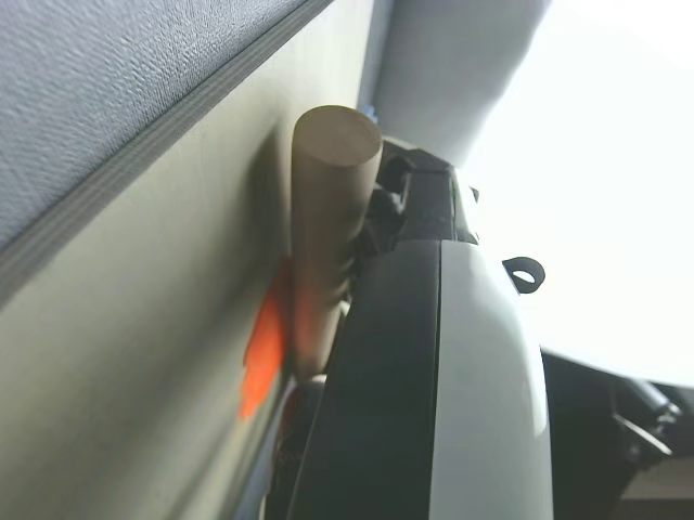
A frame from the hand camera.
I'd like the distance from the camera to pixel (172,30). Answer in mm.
About 67 millimeters.
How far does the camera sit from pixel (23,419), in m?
About 0.056 meters.
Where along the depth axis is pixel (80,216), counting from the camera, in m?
About 0.058 meters.
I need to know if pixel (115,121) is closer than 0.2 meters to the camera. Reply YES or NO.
YES.
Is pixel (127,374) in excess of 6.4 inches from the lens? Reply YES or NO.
NO.
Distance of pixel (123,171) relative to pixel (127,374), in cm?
About 4.5 centimeters.
